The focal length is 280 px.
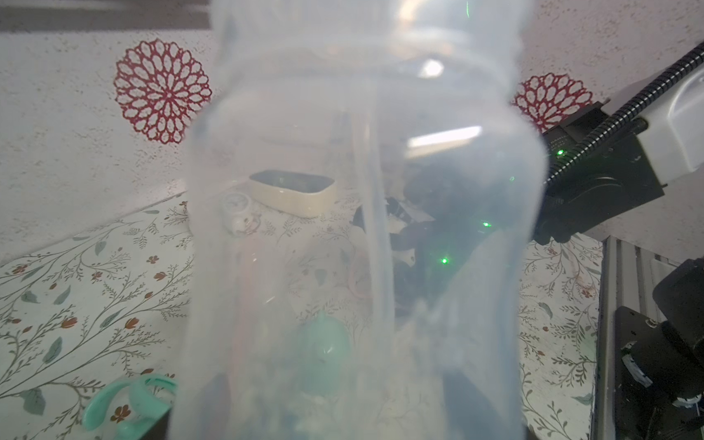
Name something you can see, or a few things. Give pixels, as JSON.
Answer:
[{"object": "mint handle ring", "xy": [145, 399]}, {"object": "clear bottle", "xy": [362, 238]}]

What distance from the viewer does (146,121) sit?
0.50 meters

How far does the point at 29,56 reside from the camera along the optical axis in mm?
364

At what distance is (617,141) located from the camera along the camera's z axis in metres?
0.19

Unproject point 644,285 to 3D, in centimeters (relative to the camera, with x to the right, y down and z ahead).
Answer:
(49.8, 10.4, 48.2)

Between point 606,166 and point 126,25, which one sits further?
point 126,25

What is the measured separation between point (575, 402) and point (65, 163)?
2.543 feet

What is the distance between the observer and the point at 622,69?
490 mm

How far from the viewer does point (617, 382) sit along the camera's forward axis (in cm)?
34.1

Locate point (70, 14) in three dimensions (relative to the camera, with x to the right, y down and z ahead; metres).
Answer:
(-0.397, -0.271, 0.381)

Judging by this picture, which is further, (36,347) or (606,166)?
(36,347)

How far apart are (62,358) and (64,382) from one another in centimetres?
3.3

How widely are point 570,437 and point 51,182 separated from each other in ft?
2.52

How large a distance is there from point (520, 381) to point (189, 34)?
72.6 cm

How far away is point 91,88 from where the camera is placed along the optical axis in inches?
16.73

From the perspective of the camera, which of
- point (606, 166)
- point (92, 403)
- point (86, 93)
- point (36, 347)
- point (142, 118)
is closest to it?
point (606, 166)

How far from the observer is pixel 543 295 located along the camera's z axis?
0.44 meters

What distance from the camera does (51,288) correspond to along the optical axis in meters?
0.37
